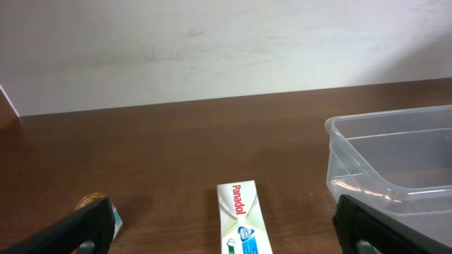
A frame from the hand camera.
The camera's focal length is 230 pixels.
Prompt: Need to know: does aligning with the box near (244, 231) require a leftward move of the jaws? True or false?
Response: false

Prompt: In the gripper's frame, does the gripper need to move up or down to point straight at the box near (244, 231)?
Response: down

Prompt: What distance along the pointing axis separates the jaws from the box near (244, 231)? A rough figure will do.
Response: ~0.10 metres

